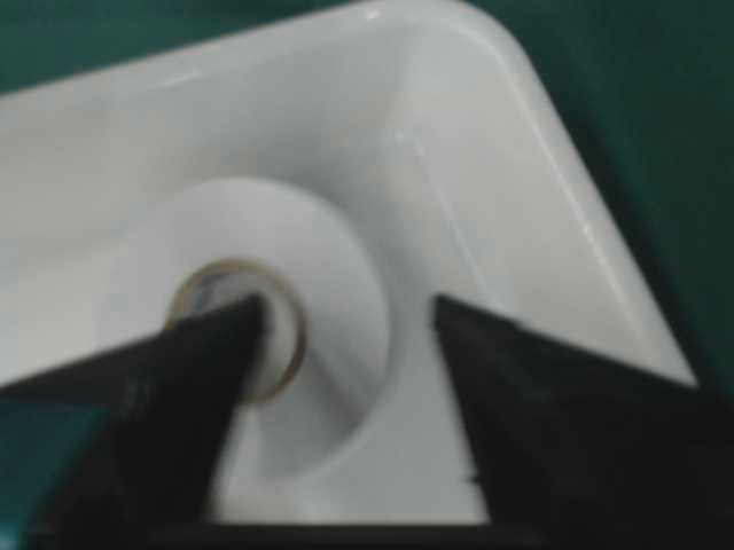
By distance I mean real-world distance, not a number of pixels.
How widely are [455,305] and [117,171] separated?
0.11 m

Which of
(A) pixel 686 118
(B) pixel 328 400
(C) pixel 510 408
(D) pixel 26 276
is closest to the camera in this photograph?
(C) pixel 510 408

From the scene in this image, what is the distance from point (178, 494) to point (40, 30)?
19.4 centimetres

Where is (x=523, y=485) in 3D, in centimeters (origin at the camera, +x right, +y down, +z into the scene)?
(2.6, 3.2, 11.9)

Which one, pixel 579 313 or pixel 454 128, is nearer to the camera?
pixel 579 313

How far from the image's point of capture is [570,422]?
8.5 cm

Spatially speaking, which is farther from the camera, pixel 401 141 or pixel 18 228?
pixel 401 141

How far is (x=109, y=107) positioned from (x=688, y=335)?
0.18 meters

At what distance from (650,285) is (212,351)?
16.6 centimetres

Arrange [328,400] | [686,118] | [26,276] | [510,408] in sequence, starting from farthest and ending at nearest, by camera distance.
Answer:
1. [686,118]
2. [26,276]
3. [328,400]
4. [510,408]

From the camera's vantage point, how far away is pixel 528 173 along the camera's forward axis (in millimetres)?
209

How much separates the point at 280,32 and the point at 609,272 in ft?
0.36

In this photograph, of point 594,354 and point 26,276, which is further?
point 26,276

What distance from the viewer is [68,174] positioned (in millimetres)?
201

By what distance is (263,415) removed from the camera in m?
0.19

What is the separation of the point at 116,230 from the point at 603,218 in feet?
0.45

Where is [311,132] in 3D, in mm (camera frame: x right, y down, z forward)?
(-15, -46, 224)

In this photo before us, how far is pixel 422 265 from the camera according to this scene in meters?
0.22

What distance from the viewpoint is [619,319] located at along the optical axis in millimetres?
190

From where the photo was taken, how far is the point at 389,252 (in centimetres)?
22.3

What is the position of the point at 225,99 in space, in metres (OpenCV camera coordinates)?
(-0.038, -0.052, 0.206)

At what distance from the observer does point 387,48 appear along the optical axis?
216mm

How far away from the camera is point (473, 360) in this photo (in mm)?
126
